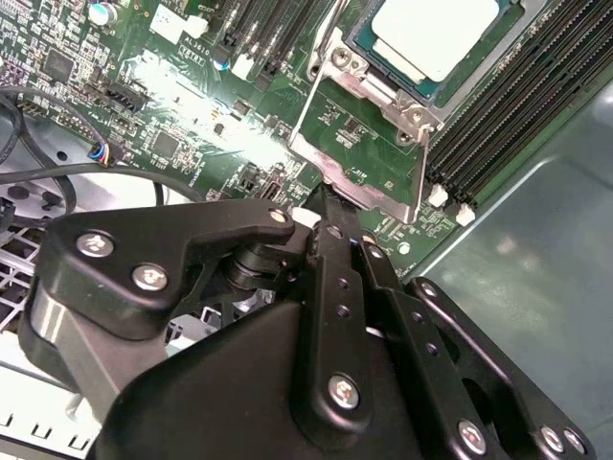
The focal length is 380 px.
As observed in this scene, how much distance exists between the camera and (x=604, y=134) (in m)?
0.17

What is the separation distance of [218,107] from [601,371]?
1.101ft

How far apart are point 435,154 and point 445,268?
0.07 m

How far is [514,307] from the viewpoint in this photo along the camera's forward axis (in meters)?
0.23

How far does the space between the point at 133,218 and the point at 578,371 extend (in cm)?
34.6

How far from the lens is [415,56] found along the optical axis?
0.550 feet

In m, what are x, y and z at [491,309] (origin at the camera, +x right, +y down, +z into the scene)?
(0.113, 0.049, 0.228)

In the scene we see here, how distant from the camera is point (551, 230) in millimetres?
187

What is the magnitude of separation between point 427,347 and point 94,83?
18.8 cm

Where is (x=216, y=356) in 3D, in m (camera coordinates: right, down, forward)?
(-0.015, 0.022, 0.065)

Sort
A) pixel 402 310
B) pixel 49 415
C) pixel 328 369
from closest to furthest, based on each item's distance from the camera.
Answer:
pixel 328 369, pixel 402 310, pixel 49 415

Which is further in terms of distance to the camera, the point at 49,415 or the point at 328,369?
the point at 49,415

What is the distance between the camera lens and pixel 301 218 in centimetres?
13.9

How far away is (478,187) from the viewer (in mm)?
205

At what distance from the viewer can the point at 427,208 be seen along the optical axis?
0.714ft

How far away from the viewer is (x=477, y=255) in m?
0.20

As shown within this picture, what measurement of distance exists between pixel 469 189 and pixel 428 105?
2.09 inches

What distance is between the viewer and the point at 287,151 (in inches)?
7.87

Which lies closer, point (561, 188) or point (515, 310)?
point (561, 188)

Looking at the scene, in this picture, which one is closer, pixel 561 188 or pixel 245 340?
pixel 245 340

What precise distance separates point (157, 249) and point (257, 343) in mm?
27

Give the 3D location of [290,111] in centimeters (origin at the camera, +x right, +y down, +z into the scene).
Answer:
(-0.7, -5.8, 18.9)

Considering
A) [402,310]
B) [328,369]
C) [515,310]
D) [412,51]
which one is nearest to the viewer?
[328,369]
